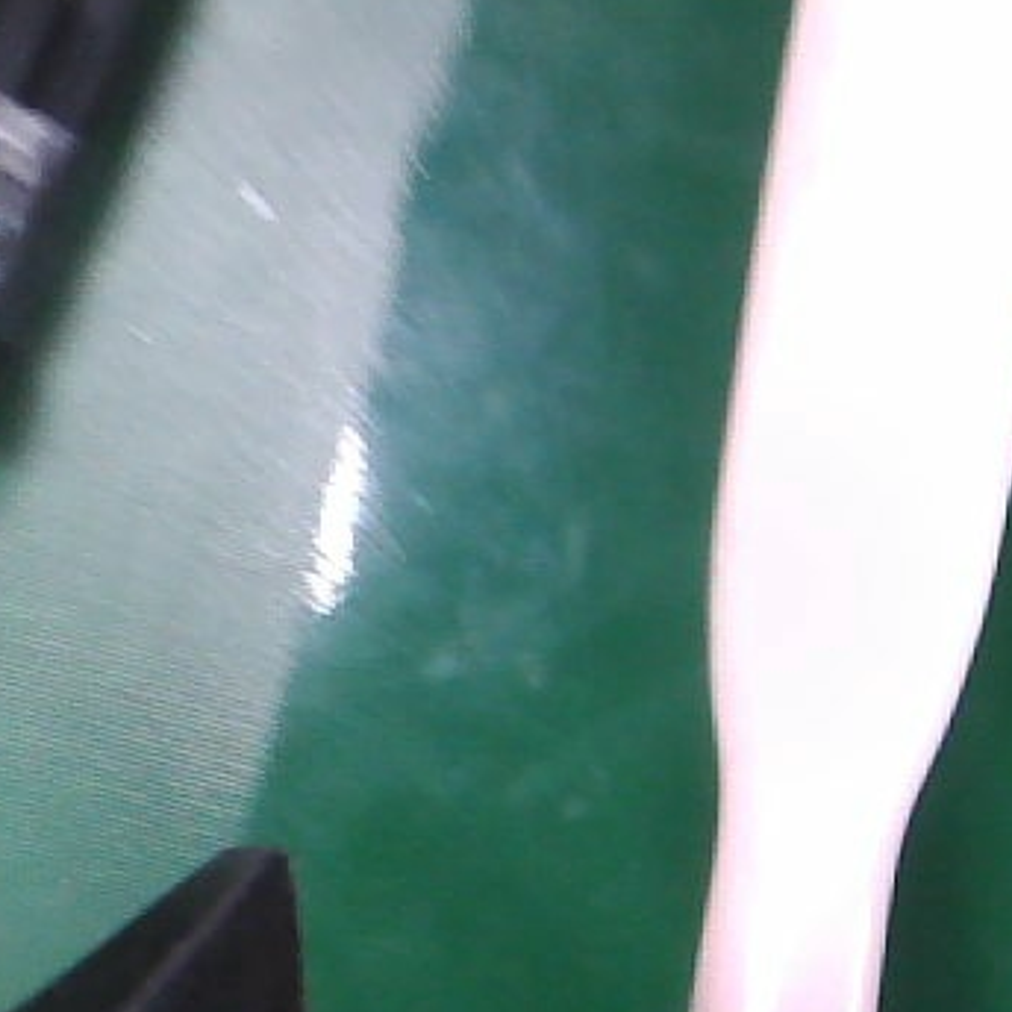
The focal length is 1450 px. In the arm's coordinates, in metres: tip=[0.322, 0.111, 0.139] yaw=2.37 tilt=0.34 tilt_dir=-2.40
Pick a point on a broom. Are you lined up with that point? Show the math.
Broom: at (907, 363)
Where the gripper would land: (686, 727)
Error right in the image ≈ 0.028 m
Error up in the image ≈ 0.056 m
Image right, in the arm's axes = (cos(yaw), sin(yaw)) = (cos(2.37), sin(2.37)) = (-0.717, 0.697)
Image up, in the arm's axes = (-sin(yaw), cos(yaw)) = (-0.697, -0.717)
Move = error right × image right + error up × image up = 0.028 × (-0.717, 0.697) + 0.056 × (-0.697, -0.717) = (-0.059, -0.021) m
Target = tip + move = (0.322, 0.111) + (-0.059, -0.021) = (0.263, 0.090) m
Length of the move = √((-0.059)² + (-0.021)²) = 0.063 m
Lined up (within 0.02 m)? 0.063 ≥ 0.02, so no
